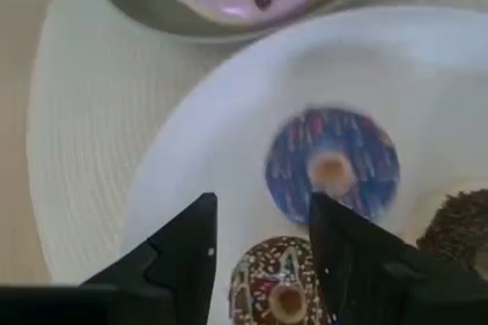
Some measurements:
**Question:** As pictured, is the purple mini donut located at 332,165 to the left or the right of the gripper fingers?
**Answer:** right

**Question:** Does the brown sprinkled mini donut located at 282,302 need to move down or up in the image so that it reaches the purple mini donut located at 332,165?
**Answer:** up

